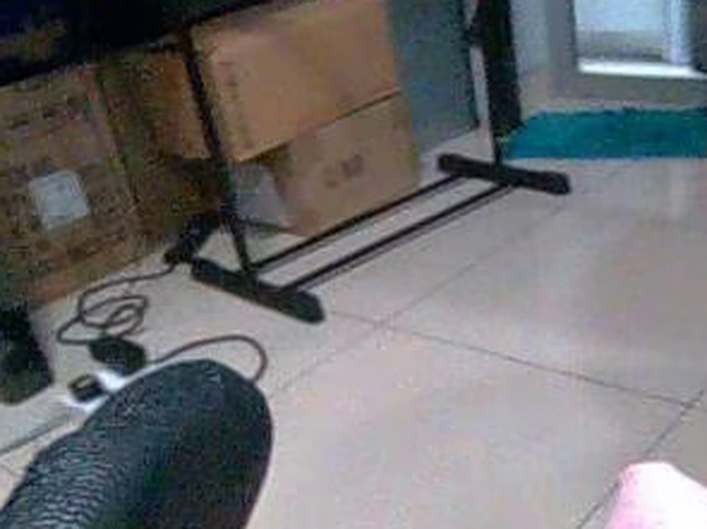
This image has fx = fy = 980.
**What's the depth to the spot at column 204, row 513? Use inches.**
Estimated at 3.3 inches.

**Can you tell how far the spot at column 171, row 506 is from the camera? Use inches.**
About 3.0 inches from the camera.

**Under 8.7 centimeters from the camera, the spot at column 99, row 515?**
Yes

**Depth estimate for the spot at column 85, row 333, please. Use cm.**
179.0 centimeters.

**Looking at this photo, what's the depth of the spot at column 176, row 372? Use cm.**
Close to 9.5 centimeters.

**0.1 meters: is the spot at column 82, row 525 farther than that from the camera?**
No

